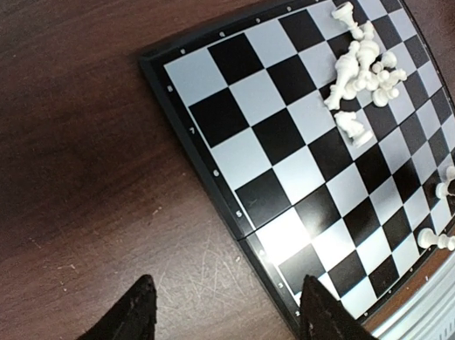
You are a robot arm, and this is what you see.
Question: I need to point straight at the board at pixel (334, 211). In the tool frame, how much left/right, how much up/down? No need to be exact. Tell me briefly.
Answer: It's 8 cm right and 5 cm down.

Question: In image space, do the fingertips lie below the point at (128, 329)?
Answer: No.

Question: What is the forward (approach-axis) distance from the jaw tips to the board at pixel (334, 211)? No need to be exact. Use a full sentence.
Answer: The remaining forward travel before the fingers are even with the board is 11 cm.

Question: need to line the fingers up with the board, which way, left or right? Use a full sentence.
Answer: With respect to the fingers, the board is located on the right.

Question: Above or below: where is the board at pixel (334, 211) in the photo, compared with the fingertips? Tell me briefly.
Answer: The board at pixel (334, 211) appears above the fingertips in the photo.

